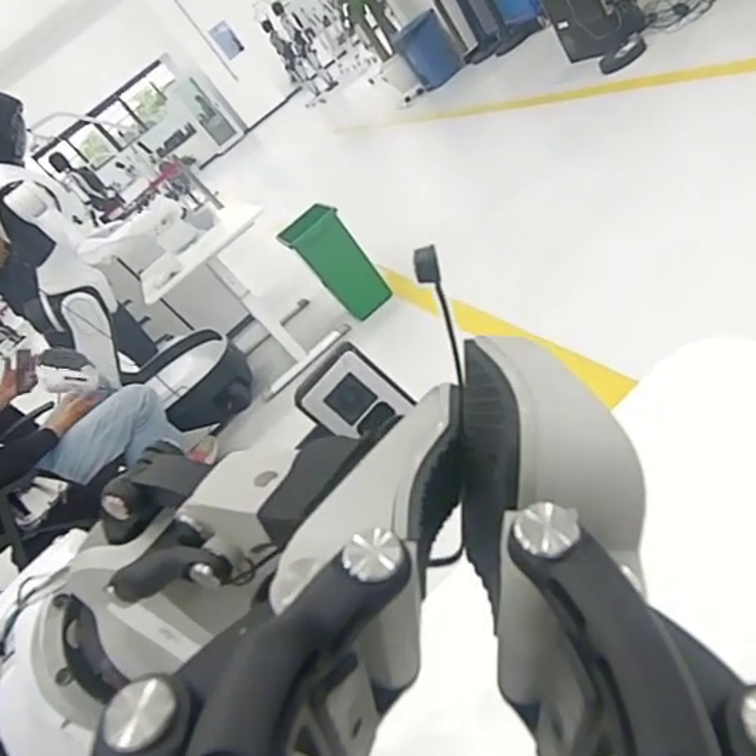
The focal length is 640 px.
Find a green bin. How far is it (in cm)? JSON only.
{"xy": [318, 237], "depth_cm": 257.7}
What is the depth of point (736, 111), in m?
2.26
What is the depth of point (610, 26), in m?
3.33
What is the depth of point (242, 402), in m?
2.79
